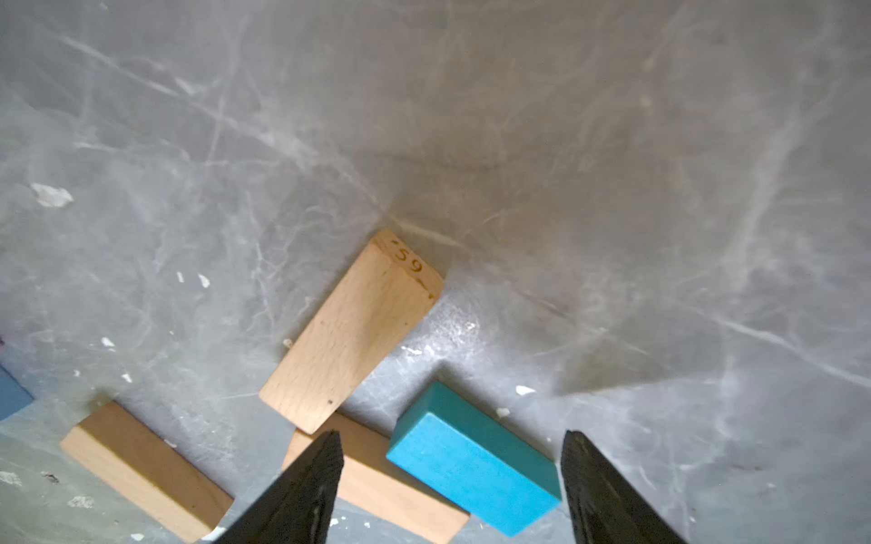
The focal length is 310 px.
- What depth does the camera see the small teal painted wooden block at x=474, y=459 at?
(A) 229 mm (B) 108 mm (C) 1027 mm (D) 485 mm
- B
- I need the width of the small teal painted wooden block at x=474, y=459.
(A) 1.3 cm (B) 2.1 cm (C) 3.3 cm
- C
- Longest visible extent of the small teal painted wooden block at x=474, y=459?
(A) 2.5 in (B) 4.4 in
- A
